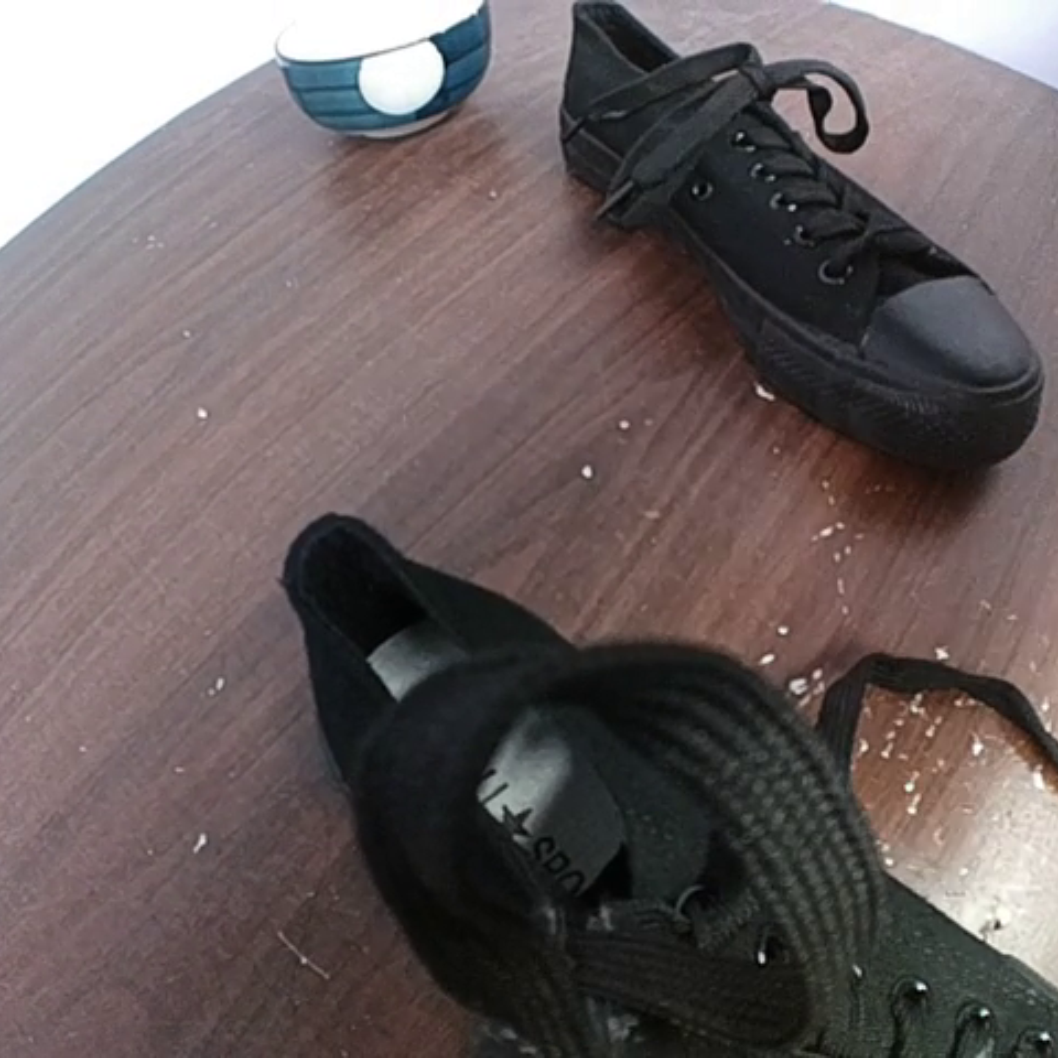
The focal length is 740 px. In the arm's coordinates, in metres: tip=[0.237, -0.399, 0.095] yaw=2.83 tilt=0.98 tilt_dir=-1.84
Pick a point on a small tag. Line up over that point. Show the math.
Small tag: pixel (554, 807)
Spot straight below the gripper: (601, 947)
Offset right in the image ≈ -0.009 m
Offset up in the image ≈ 0.030 m
Image right, in the arm's axes = (cos(yaw), sin(yaw)) = (cos(2.83), sin(2.83)) = (-0.952, 0.307)
Image up, in the arm's axes = (-sin(yaw), cos(yaw)) = (-0.307, -0.952)
Move = offset right × image right + offset up × image up = -0.009 × (-0.952, 0.307) + 0.030 × (-0.307, -0.952) = (-0.001, -0.031) m
Goal = tip + move = (0.237, -0.399) + (-0.001, -0.031) = (0.236, -0.430) m
Distance to move = √((-0.001)² + (-0.031)²) = 0.031 m
Lined up already (within 0.02 m)? 0.031 ≥ 0.02, so no
